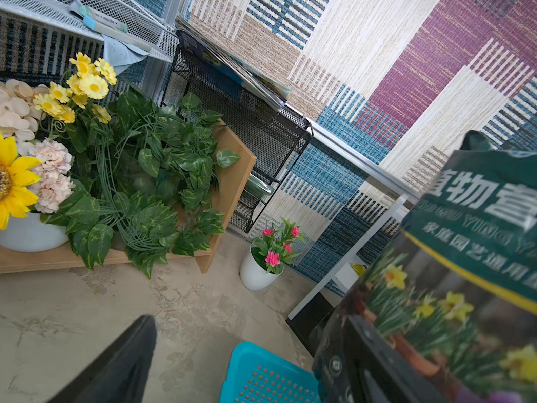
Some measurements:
* **fingertip centering move for the blue basket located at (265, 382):** 2.1 centimetres right and 29.5 centimetres down
* **TCP approach offset of the blue basket:** 12.4 centimetres
